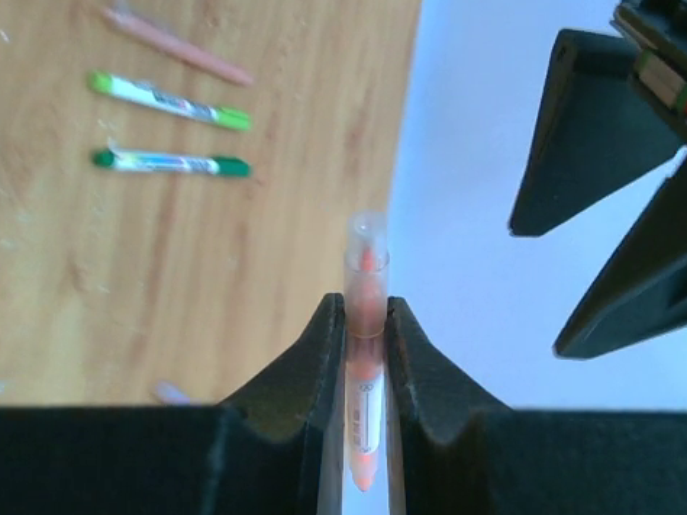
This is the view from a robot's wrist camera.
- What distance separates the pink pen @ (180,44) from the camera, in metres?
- 0.35 m.
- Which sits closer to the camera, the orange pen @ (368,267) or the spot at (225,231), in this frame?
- The orange pen @ (368,267).
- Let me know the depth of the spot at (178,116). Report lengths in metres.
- 0.37 m.
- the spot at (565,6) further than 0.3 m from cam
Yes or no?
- Yes.
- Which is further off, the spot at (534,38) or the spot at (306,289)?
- The spot at (534,38).
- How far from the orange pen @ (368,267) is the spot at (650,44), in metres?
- 0.11 m.
